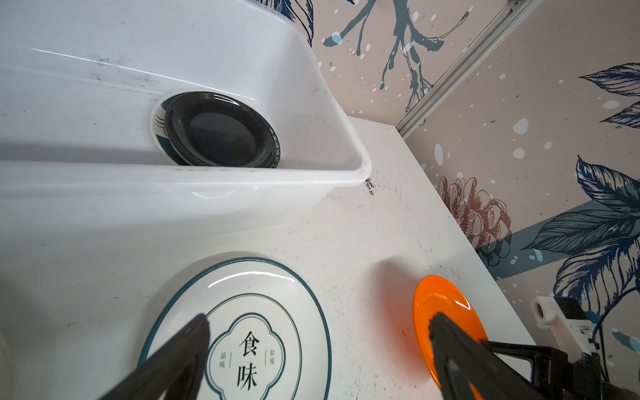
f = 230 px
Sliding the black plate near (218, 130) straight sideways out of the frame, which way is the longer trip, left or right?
right
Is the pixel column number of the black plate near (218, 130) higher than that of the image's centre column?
no
